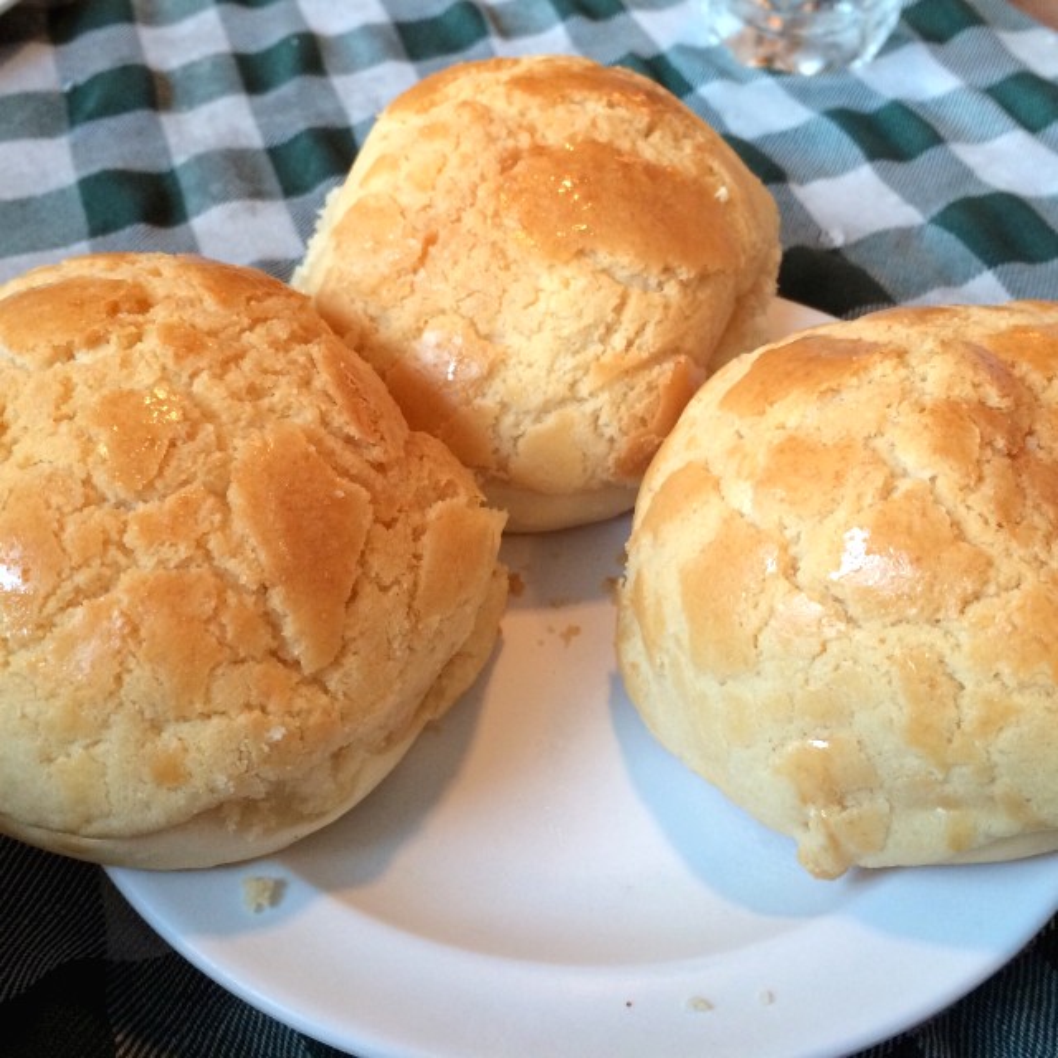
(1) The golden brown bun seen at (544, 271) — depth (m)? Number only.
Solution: 0.333
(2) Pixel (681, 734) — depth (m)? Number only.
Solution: 0.311
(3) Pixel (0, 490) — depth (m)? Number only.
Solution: 0.285
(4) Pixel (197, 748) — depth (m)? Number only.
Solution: 0.283
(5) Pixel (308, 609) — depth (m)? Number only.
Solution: 0.289
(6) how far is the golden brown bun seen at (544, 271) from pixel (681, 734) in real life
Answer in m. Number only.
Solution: 0.096
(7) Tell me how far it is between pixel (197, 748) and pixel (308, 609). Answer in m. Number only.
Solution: 0.030
